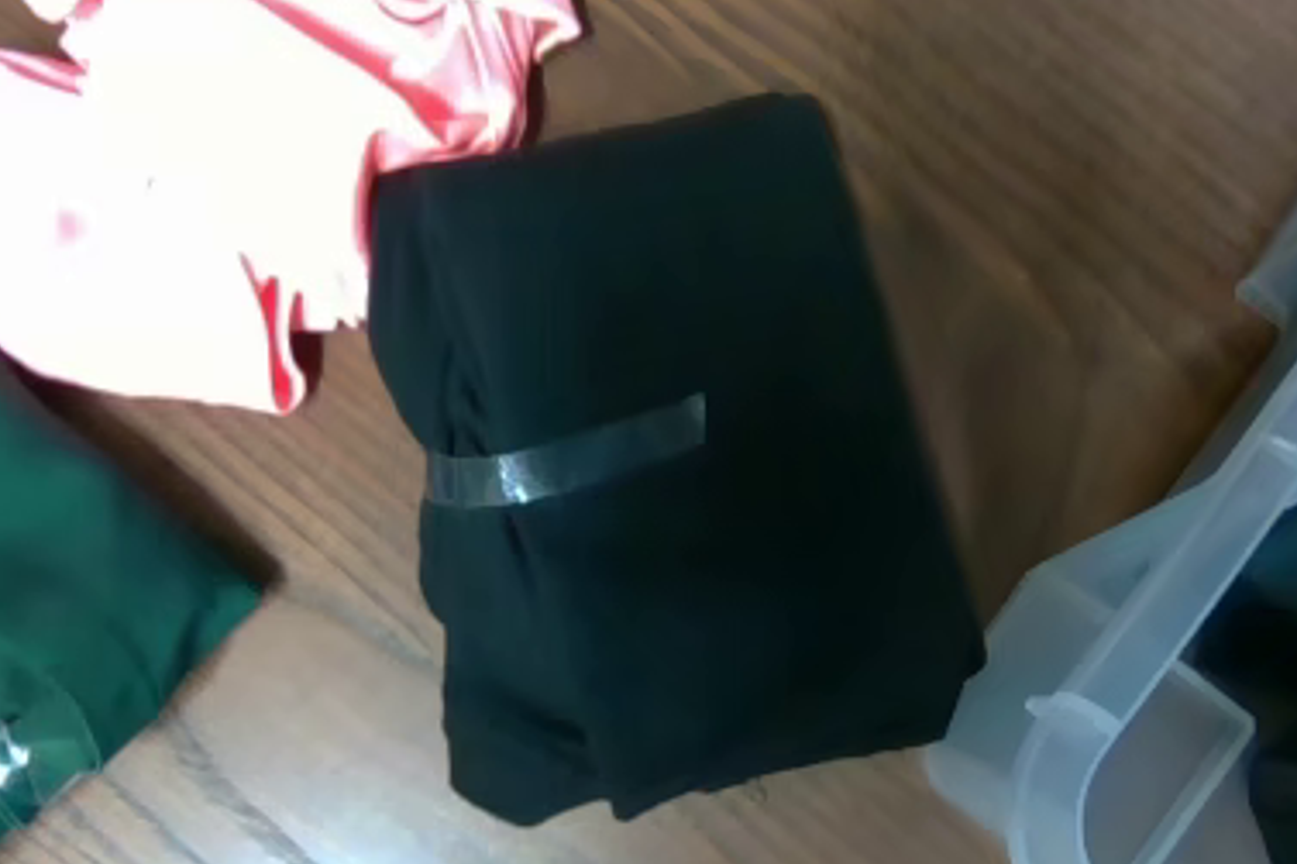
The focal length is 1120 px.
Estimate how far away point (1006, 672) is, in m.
0.290
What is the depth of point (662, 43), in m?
0.330
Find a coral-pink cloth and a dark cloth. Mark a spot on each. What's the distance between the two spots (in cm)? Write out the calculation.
Coral-pink cloth: pixel (153, 170), depth: about 29.4 cm
Dark cloth: pixel (710, 614), depth: about 27.0 cm
Difference in the image plane: about 18.6 cm
Depth difference = 29.4 - 27.0 = 2.4 cm
Distance = sqrt(difference in the image plane^2 + depth difference^2) = sqrt(18.6^2 + 2.4^2) = 18.8 cm
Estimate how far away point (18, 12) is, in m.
0.324
